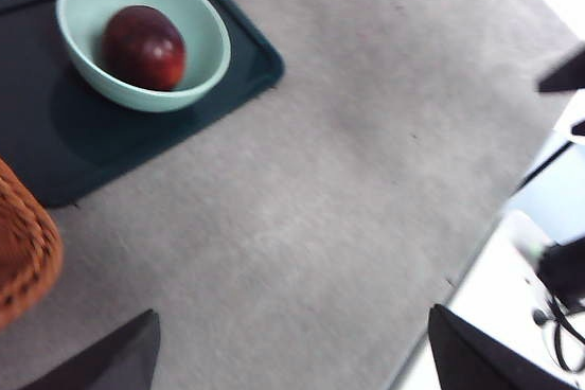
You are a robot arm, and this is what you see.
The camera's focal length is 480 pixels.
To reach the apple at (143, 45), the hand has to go left.
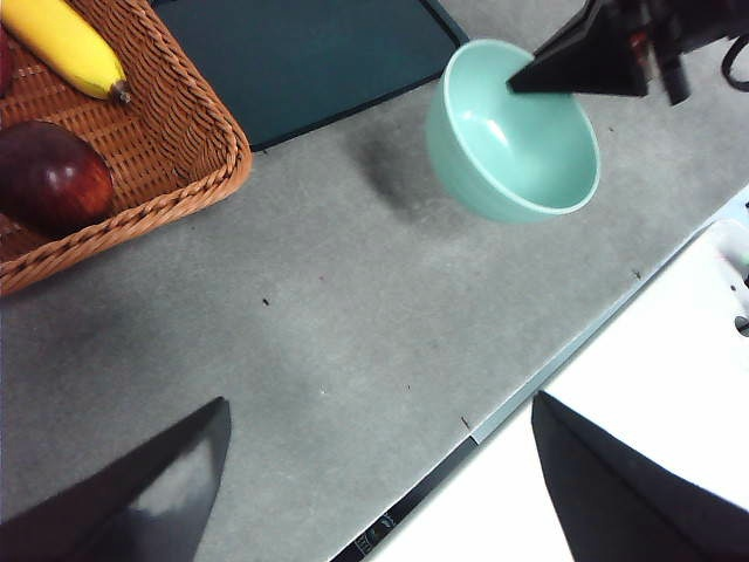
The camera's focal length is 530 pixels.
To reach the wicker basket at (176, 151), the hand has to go left.
